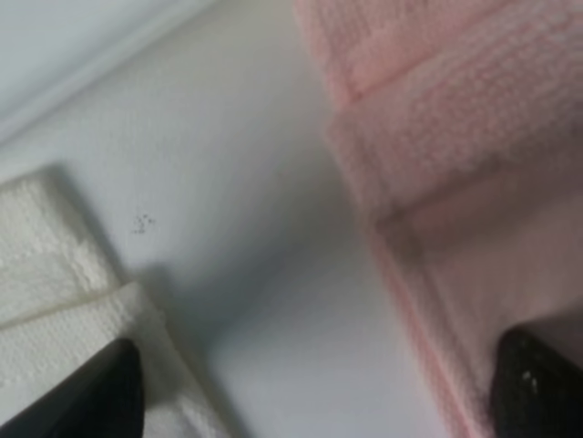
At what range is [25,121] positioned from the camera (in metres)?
0.108

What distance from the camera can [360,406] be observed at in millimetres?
129

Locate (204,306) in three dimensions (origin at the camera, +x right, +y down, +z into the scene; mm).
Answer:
(-19, 20, 121)

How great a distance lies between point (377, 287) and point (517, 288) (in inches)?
1.08

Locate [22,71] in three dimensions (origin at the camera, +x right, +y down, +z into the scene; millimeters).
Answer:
(-50, -27, 105)

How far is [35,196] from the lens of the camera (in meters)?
0.113

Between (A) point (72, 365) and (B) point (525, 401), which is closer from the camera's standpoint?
(B) point (525, 401)

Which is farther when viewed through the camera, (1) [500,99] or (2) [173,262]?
(2) [173,262]

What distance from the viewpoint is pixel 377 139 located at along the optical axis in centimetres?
10.5

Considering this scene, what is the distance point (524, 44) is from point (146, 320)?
0.091 m

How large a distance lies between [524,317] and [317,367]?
4.5cm

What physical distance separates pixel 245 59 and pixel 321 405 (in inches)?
3.11

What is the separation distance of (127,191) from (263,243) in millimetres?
30

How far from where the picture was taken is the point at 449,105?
0.099 m

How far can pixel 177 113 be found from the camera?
0.351 feet

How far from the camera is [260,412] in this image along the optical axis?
13.0 centimetres

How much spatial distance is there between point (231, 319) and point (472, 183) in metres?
0.058

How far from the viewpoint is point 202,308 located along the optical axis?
0.121 m

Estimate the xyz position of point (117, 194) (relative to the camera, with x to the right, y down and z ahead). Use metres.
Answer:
(-0.035, -0.004, 0.113)

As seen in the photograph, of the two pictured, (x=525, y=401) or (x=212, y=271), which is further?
(x=212, y=271)

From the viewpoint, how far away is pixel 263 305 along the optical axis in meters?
0.121
